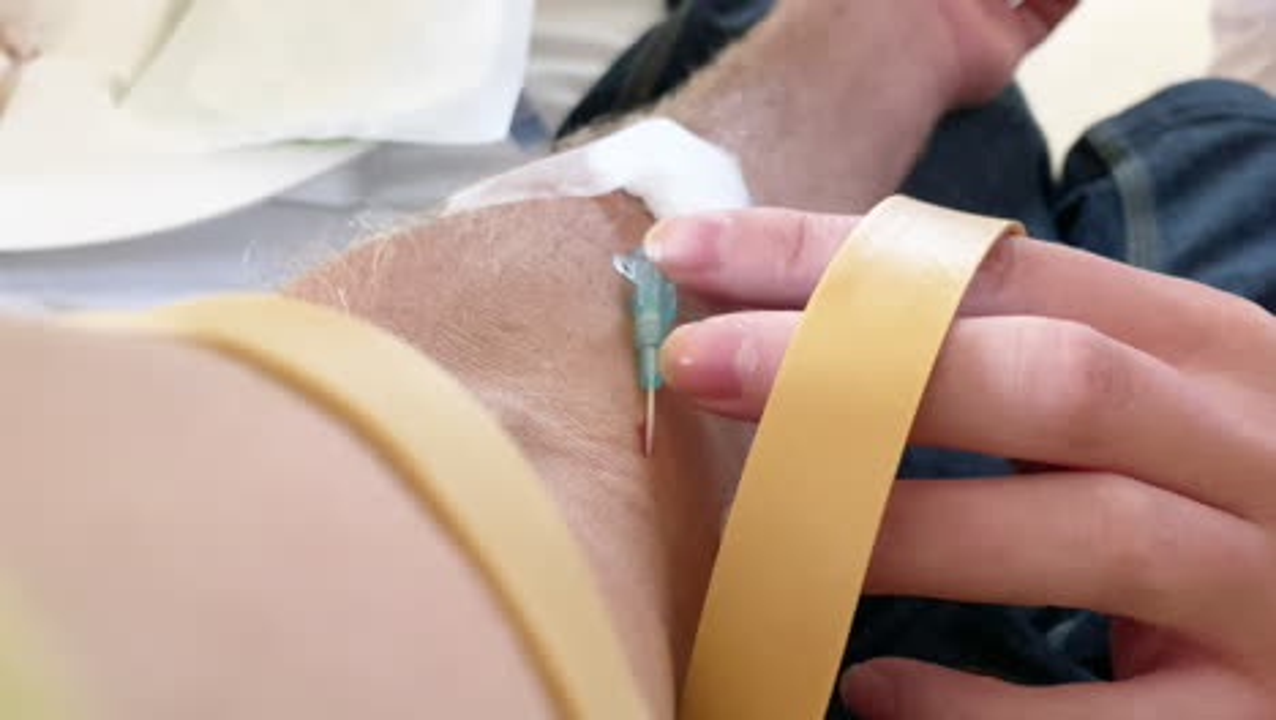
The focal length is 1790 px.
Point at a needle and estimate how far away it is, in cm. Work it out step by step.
Location: (650, 328)
Endpoints: (642, 252), (650, 456)
Size in the image = sqrt((650 - 642)^2 + (456 - 252)^2) = 204 px
Physical size: about 3.4 cm
Distance = focal length * physical size / size in the image = 1790 * 3.4 / 204 = 29.8 cm
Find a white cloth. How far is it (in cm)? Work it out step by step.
Location: (628, 170)
Endpoints: (448, 203), (737, 167)
Size in the image = sqrt((737 - 448)^2 + (203 - 167)^2) = 291 px
Physical size: about 5.2 cm
Distance = focal length * physical size / size in the image = 1790 * 5.2 / 291 = 32.0 cm
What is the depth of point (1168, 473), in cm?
28.2
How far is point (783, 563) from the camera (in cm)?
25.4
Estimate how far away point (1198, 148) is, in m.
0.405
